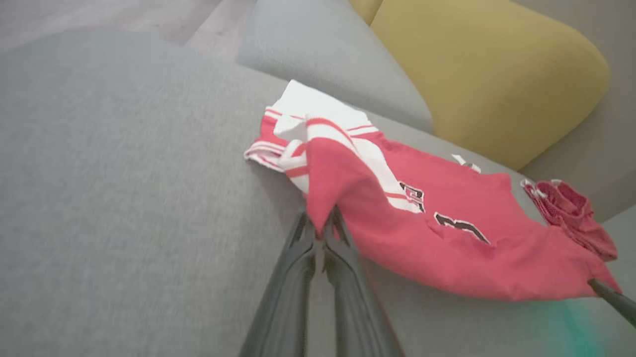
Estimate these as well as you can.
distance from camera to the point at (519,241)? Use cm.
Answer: 27.3 cm
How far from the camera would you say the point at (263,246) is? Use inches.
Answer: 7.2 in
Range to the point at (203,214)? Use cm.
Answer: 18.0 cm
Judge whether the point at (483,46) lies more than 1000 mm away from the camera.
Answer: no
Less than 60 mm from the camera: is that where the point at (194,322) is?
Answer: no
